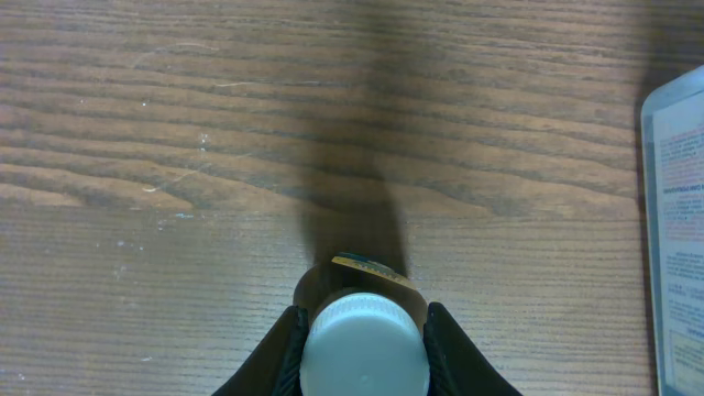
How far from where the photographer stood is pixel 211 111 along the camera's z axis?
7.68 inches

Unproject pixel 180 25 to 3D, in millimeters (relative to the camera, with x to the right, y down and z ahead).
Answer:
(-97, -97, 198)

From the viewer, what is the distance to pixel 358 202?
191mm

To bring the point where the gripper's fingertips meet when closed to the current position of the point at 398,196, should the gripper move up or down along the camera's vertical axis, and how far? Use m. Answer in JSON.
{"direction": "up", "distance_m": 0.035}

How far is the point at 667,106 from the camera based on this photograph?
177 mm

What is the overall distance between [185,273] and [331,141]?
0.105 meters

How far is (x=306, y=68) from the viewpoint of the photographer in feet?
0.645

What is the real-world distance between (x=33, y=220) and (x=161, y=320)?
0.291 ft

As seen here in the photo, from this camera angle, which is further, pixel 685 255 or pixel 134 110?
pixel 134 110

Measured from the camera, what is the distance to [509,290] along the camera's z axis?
18.8 cm

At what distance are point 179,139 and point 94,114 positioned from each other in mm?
50

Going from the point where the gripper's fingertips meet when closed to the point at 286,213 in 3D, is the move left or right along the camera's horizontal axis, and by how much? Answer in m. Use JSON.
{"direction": "left", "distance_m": 0.035}

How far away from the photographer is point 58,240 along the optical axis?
19.0 cm

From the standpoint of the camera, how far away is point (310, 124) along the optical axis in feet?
0.638

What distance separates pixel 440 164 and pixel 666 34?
147mm

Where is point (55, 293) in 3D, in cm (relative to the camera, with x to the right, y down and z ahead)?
(-15.9, 5.0, 18.8)

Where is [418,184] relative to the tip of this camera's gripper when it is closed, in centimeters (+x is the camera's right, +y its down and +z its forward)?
(3.6, -4.1, 9.7)

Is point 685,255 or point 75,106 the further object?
point 75,106

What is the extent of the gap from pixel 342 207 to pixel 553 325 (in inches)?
5.02

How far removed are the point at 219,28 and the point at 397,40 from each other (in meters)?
0.100

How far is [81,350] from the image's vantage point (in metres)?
0.186

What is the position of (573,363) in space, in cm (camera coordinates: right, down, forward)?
(11.5, 8.6, 18.5)

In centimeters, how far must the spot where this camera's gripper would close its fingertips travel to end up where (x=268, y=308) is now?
10.5

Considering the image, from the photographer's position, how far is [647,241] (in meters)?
0.190
